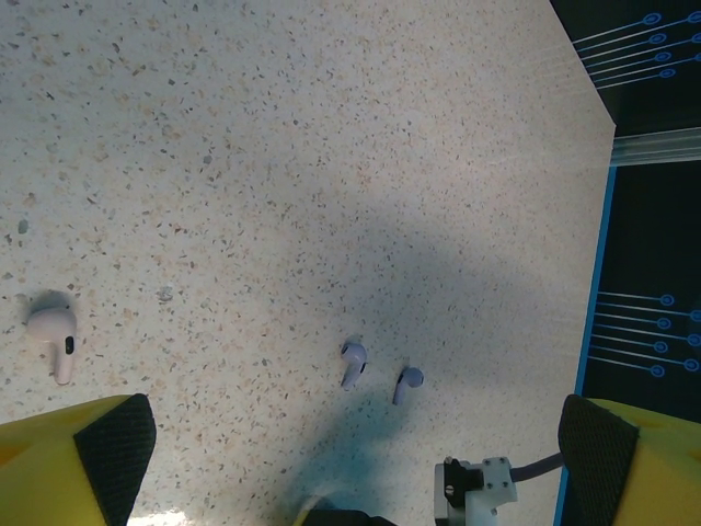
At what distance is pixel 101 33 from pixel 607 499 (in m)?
0.233

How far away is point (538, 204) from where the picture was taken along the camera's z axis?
20.01 inches

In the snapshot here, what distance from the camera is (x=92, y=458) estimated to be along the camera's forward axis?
2.91 inches

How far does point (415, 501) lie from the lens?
0.369 metres

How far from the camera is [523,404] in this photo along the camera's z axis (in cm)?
51.6

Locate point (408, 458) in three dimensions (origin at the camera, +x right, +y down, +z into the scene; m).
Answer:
(0.048, 0.165, 0.357)

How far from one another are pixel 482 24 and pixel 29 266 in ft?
1.330

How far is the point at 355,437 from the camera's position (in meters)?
0.310

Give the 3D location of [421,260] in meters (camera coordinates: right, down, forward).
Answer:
(0.058, -0.002, 0.351)

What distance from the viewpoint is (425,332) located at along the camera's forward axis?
36.3 centimetres

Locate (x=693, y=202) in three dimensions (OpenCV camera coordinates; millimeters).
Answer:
(541, -95, 665)

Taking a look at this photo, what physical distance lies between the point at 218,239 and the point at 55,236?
0.073 metres

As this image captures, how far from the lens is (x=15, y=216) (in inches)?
6.51

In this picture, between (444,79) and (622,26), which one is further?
(622,26)

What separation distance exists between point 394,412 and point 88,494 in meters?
0.291

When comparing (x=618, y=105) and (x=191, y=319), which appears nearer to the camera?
(x=191, y=319)

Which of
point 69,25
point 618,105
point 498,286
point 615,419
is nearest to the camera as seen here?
point 615,419

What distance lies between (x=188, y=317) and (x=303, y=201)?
9.7cm

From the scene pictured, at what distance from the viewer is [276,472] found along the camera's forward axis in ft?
0.861

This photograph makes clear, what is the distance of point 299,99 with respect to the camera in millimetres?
256

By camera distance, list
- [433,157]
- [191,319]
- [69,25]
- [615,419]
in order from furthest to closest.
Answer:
[433,157] > [191,319] > [69,25] > [615,419]

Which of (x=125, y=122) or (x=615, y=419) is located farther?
(x=125, y=122)

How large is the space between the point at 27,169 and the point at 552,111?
0.538 m
